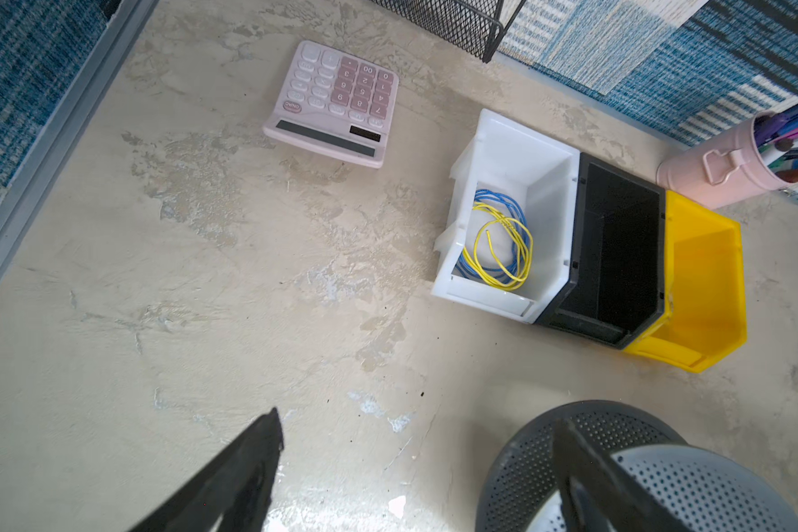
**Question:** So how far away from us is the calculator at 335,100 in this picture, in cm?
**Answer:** Around 33.2 centimeters.

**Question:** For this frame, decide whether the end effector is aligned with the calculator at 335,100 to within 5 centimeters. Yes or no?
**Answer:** No

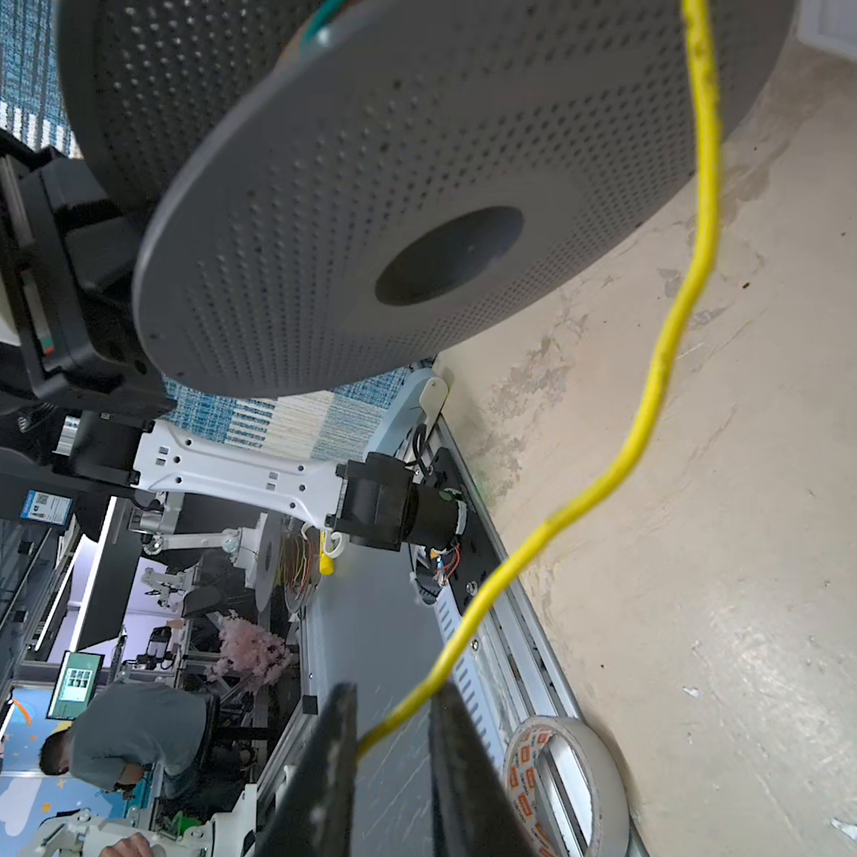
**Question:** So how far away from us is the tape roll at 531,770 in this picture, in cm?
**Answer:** Around 37.7 centimeters.

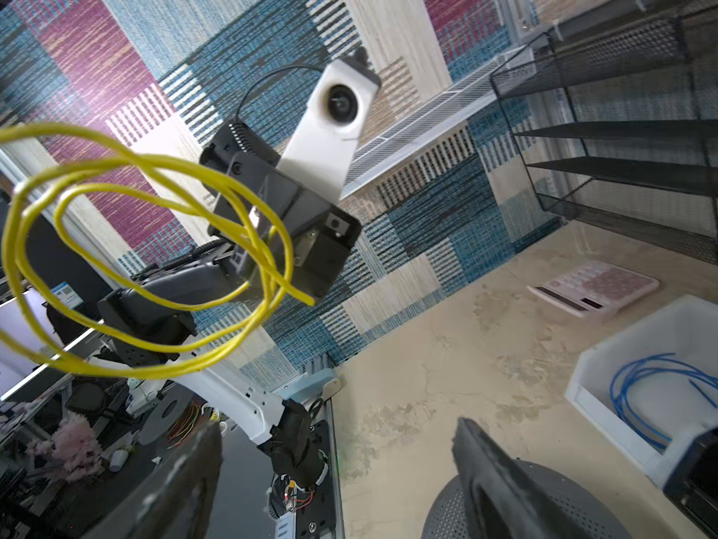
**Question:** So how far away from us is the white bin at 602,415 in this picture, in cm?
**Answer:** Around 36.0 centimeters.

